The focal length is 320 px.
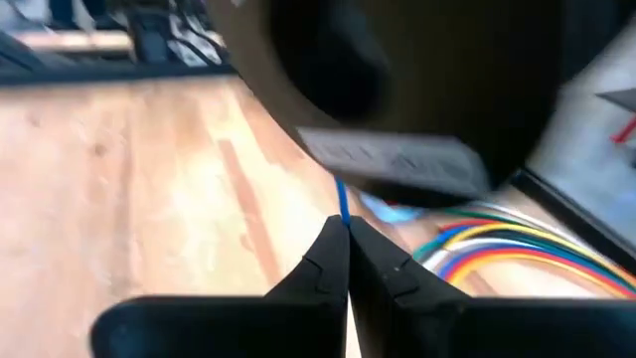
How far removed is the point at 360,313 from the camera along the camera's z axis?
0.083 metres

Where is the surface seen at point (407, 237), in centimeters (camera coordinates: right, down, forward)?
(8.5, 5.5, 29.8)

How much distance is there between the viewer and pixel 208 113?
1.330 feet

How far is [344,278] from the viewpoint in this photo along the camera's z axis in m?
0.065

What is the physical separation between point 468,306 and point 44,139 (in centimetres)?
42.3

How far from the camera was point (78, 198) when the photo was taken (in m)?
0.282

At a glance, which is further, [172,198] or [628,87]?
[628,87]

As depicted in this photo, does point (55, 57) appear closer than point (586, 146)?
Yes

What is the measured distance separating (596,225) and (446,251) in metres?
0.170

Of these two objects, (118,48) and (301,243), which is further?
(118,48)

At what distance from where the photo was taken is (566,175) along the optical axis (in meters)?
1.791

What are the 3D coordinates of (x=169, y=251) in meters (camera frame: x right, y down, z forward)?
(-0.117, 0.058, 0.256)

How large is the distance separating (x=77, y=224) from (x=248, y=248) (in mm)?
142

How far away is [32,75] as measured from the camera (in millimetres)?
395

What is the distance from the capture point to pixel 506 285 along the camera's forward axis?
0.273m

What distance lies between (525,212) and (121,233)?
1.280 feet

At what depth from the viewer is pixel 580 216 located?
1.074 feet

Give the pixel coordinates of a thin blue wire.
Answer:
[342,200]
